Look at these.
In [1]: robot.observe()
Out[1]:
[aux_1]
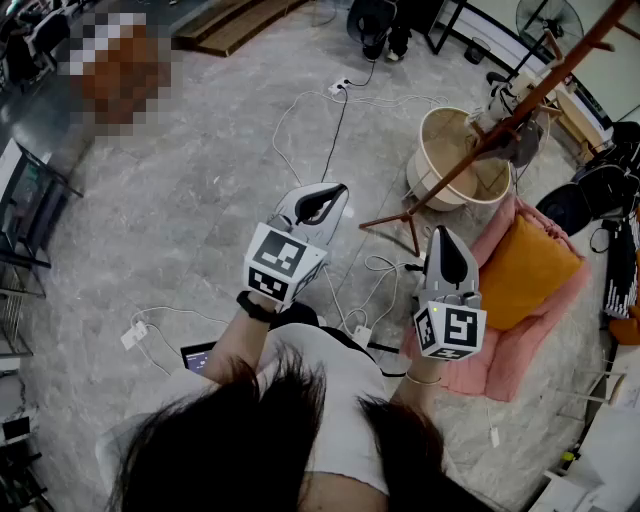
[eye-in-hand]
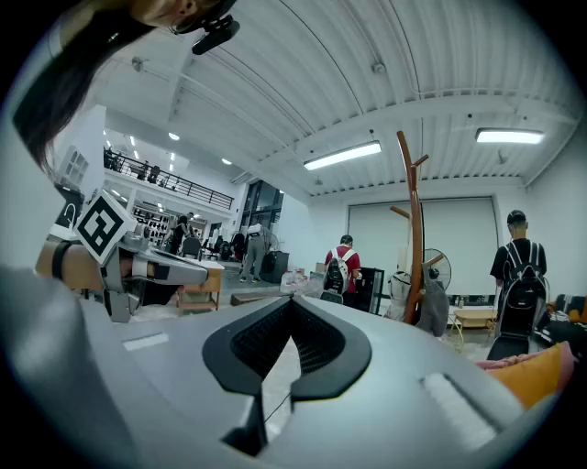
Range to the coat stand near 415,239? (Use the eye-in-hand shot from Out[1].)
Around 1.2 ft.
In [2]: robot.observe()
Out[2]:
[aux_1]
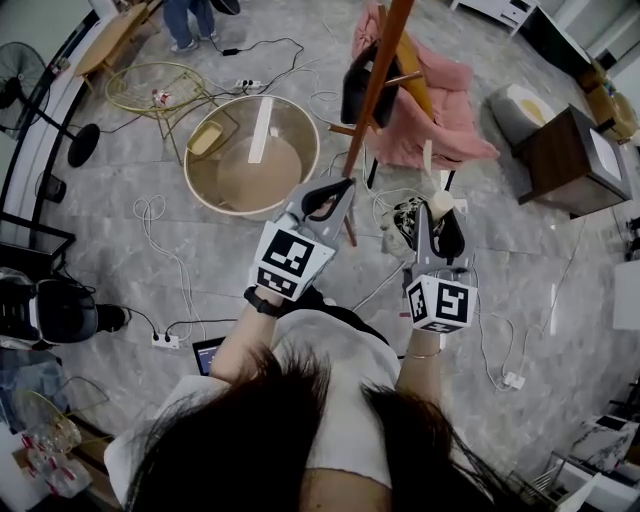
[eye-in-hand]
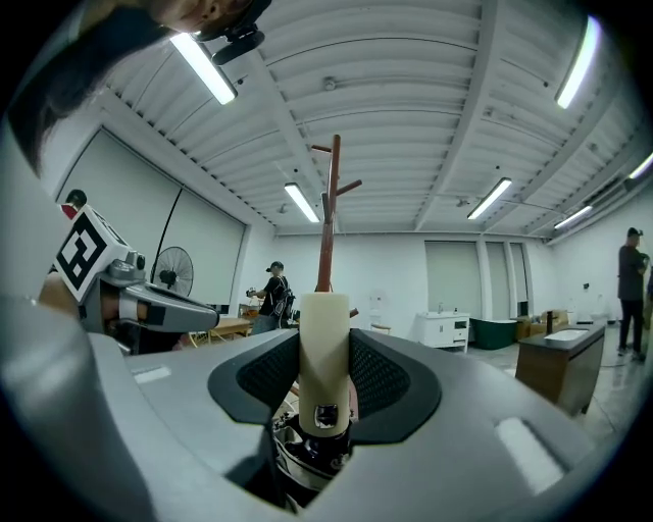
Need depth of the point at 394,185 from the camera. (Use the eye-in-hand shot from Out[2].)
Around 7.3 ft.
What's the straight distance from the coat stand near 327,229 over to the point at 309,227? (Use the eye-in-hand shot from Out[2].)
Around 11.9 ft.
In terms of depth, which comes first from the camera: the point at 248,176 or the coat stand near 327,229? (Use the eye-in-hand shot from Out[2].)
The coat stand near 327,229.
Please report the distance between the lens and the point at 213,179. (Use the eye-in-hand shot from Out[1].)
Around 22.1 ft.
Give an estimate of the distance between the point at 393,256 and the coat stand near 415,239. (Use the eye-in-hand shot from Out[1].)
Around 9.2 ft.
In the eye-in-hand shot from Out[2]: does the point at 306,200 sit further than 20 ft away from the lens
No.
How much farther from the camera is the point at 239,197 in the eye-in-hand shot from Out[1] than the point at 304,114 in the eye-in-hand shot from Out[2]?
19.5 ft.
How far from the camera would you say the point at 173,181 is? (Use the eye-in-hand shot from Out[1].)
Around 17.9 ft.
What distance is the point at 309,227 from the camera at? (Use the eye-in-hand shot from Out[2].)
Around 12.9 ft.
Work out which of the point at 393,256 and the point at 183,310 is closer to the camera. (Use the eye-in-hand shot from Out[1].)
The point at 183,310.
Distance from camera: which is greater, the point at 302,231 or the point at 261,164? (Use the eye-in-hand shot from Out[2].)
The point at 302,231.
